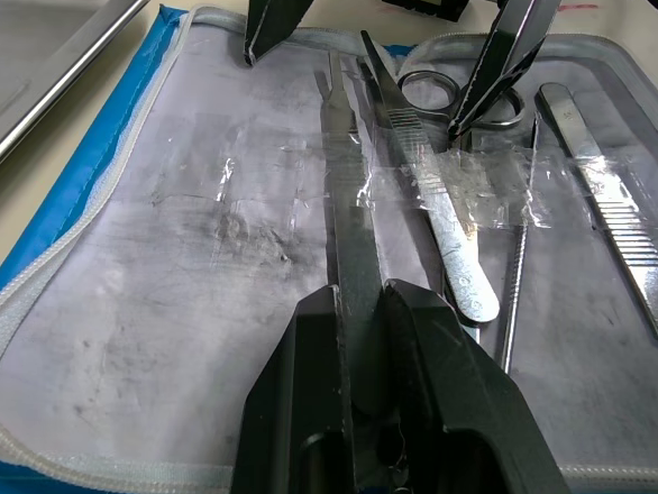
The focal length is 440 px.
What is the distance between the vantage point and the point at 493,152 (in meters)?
0.136

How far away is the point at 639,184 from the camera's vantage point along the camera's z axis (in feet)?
0.412

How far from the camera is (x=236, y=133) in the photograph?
137 millimetres

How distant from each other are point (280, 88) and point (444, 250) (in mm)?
86

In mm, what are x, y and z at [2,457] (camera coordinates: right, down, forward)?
(-54, 35, 71)

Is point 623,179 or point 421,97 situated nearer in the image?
point 623,179

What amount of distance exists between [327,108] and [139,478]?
0.117m

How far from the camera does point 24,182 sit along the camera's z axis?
5.15 inches

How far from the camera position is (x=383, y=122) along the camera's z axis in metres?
0.141

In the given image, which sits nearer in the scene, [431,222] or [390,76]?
[431,222]

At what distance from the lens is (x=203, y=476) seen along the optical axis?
7.4 centimetres

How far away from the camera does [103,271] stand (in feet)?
0.328

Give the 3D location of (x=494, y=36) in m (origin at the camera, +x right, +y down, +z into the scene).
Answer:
(0.050, -0.064, 0.134)

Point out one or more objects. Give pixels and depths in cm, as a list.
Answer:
- ridged handle [624, 240]: 11.4 cm

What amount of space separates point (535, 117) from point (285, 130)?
84mm

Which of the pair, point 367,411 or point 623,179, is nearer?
point 367,411

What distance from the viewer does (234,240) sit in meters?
0.110
